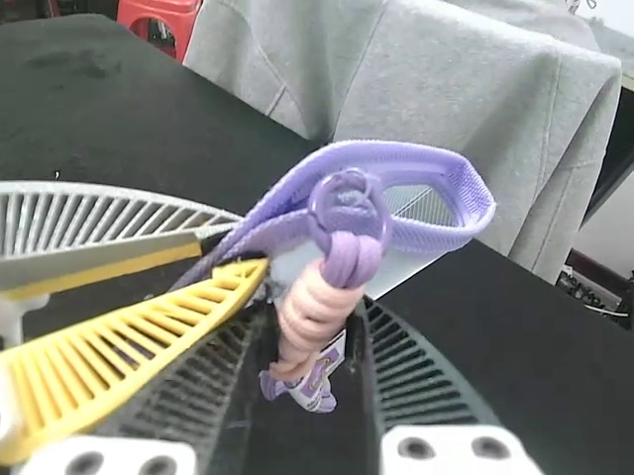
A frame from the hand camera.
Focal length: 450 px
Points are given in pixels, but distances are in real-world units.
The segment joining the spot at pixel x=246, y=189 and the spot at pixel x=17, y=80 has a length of 0.30 metres.
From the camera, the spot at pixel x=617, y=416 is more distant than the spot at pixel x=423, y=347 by 0.25 metres.
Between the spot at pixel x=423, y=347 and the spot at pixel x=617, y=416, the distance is 0.35 metres.
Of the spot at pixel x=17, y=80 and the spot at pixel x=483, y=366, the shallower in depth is the spot at pixel x=483, y=366.
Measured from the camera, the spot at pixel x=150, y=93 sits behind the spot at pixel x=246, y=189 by 0.09 metres.
